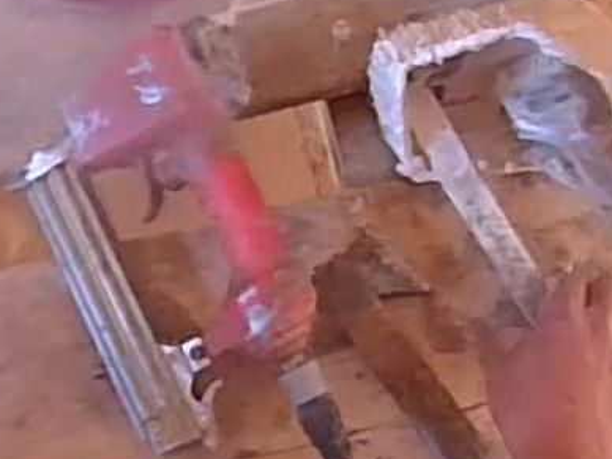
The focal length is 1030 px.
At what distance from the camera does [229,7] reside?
2.303ft

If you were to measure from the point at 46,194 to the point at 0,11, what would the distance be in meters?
0.130

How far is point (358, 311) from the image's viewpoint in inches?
26.16

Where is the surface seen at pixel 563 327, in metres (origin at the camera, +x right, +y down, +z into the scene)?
(0.153, 0.058, 0.604)

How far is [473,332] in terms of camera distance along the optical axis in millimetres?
684

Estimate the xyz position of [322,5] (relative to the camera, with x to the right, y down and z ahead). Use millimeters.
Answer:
(12, -153, 709)

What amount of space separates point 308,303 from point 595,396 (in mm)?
177

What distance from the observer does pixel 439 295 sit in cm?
69.5

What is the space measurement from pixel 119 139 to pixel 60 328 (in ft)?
0.451

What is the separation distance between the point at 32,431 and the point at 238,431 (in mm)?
131

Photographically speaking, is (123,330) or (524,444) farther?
(123,330)

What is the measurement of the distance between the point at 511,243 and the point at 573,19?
147 millimetres

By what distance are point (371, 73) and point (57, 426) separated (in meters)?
0.306

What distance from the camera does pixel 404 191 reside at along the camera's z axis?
69.0 cm

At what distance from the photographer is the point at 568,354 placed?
59.5 cm

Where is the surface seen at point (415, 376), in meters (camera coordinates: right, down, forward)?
(0.071, 0.095, 0.660)

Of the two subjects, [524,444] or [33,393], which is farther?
[33,393]

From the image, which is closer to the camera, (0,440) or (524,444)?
(524,444)

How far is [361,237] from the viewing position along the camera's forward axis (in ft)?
2.242

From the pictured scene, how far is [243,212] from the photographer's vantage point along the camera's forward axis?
0.621m

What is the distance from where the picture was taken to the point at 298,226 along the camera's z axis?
692mm
